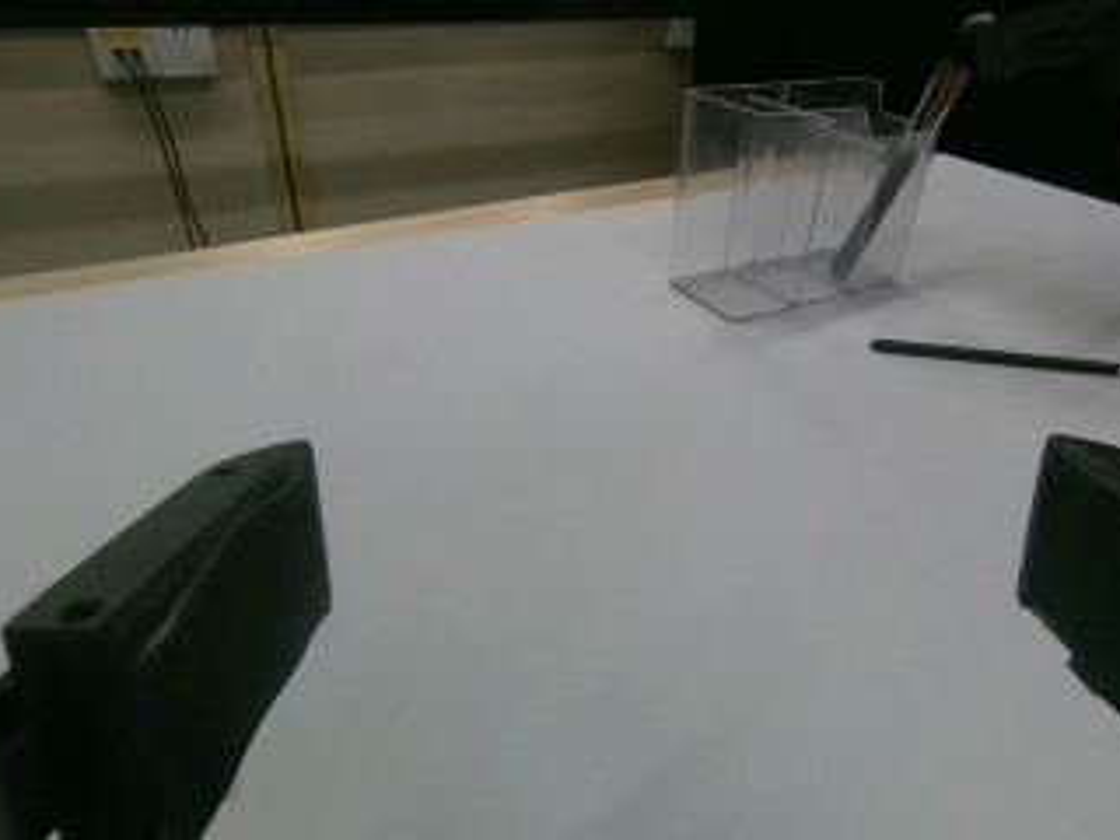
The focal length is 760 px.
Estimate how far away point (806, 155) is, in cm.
34.5
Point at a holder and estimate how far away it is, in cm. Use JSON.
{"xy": [803, 162], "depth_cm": 34.6}
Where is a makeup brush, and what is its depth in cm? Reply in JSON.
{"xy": [957, 68], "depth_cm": 37.0}
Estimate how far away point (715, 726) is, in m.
0.190
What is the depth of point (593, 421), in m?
0.300
